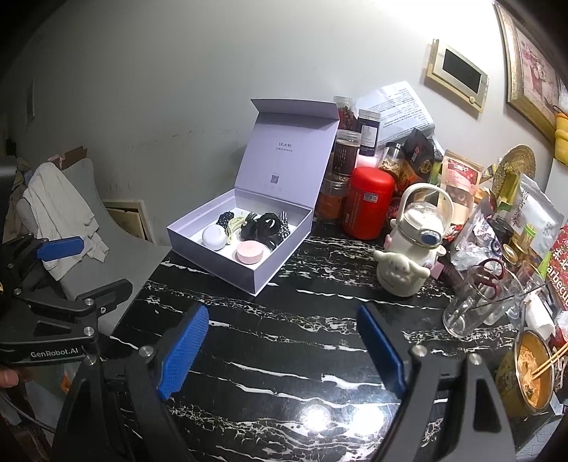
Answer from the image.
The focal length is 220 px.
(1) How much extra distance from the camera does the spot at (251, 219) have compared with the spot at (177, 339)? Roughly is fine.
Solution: 0.38 meters farther.
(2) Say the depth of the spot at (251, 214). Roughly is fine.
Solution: 0.47 meters.
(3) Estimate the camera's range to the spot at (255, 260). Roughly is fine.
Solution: 0.40 meters, roughly.
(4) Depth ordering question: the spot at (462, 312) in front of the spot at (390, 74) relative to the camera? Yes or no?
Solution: yes
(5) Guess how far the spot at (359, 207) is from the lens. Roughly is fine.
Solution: About 0.45 meters.
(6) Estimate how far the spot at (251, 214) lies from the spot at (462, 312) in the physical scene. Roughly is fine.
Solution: My estimate is 0.47 meters.
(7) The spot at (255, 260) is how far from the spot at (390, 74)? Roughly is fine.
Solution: Approximately 0.62 meters.
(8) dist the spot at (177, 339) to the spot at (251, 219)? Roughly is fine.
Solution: approx 0.40 meters
